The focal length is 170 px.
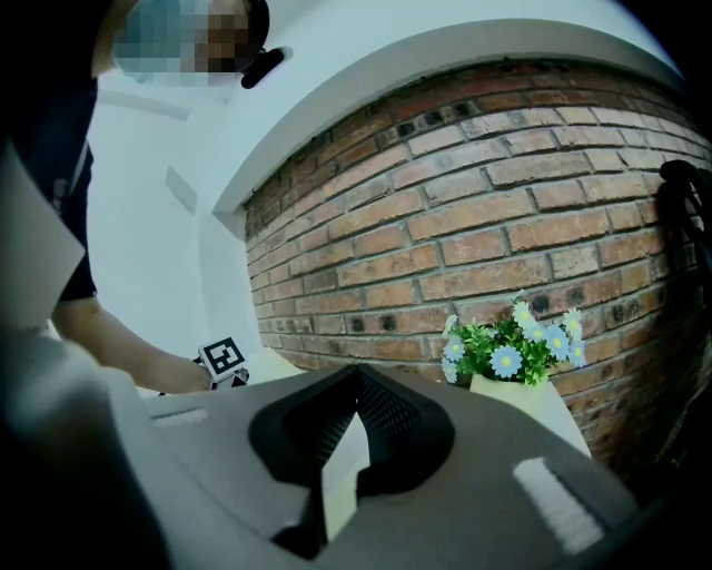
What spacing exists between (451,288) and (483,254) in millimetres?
83

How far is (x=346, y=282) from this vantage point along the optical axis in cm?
39.6

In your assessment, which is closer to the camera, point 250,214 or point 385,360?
point 385,360

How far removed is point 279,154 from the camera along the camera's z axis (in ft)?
1.327

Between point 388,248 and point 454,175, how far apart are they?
19.3 cm

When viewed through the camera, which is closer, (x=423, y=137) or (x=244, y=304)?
(x=423, y=137)

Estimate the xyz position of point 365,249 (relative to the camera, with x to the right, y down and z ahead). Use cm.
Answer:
(1.5, -7.2, 36.6)

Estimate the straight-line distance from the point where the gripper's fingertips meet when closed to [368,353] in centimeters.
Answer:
29.5

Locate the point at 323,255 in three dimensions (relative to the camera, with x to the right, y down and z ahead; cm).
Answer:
(-9.3, -7.1, 42.9)

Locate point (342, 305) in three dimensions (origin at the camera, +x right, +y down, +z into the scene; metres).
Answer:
(-0.041, 0.056, 0.407)

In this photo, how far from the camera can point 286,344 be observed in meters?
0.541

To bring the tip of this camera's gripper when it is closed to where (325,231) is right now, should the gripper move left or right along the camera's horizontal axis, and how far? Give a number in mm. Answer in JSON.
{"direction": "left", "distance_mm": 80}

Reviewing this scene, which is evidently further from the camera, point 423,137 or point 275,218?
point 275,218

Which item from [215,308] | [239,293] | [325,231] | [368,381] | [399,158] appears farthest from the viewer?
[239,293]

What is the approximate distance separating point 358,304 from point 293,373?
0.282 m

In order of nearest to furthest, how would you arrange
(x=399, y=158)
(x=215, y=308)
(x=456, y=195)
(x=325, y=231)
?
1. (x=456, y=195)
2. (x=399, y=158)
3. (x=325, y=231)
4. (x=215, y=308)

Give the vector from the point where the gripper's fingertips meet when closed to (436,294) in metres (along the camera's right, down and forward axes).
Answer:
(0.151, -0.031, 0.189)

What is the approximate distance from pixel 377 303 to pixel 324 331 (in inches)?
7.13

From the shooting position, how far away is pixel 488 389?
173 millimetres

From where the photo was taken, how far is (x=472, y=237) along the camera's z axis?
0.844 feet

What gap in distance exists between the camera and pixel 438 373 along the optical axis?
11.69 inches

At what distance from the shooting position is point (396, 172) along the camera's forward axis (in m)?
0.315

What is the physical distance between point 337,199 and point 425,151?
0.753ft

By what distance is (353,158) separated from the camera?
36.4 centimetres

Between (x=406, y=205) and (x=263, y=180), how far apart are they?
596 millimetres

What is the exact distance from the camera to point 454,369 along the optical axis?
192mm

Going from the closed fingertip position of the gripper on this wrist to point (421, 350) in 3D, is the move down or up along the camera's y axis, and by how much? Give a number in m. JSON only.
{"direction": "down", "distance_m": 0.082}
